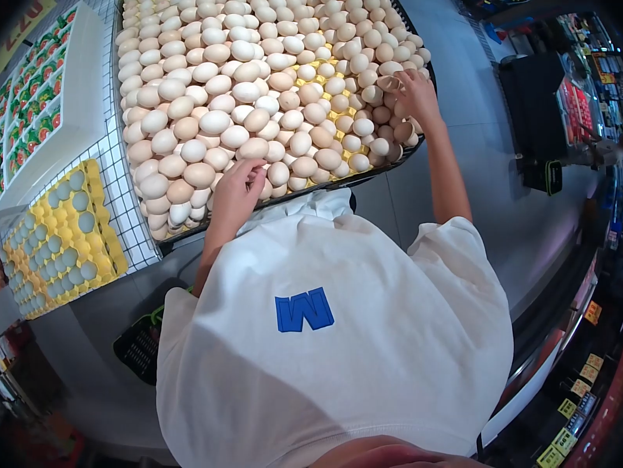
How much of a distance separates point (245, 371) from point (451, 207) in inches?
15.57

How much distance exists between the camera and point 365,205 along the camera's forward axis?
1.54 meters

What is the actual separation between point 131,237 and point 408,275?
57.4 cm

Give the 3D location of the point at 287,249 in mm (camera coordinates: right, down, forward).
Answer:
(-34, 21, 333)

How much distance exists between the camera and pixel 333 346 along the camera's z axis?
19.0 cm

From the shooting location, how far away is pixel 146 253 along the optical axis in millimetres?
468

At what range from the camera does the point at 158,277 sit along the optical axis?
1.19 metres

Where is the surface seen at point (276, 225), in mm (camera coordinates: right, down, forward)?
(-54, -13, 366)

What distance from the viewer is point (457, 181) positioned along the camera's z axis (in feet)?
1.20

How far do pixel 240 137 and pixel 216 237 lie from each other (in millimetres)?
191

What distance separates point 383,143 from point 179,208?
17.26 inches

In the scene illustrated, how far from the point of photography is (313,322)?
0.698ft

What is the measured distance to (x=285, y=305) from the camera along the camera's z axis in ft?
0.77

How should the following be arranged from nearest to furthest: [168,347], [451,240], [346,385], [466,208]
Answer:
[346,385], [168,347], [451,240], [466,208]

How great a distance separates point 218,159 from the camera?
1.296 feet

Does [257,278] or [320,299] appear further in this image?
[257,278]

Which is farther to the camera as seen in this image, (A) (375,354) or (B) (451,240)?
(B) (451,240)

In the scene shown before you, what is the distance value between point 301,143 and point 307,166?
1.88 inches

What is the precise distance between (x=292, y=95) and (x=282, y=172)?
16.2cm

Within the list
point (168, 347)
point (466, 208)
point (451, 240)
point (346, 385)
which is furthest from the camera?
point (466, 208)

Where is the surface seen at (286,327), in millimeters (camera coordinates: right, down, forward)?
(-23, 86, 208)

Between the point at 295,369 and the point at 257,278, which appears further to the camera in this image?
the point at 257,278

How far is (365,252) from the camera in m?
0.27
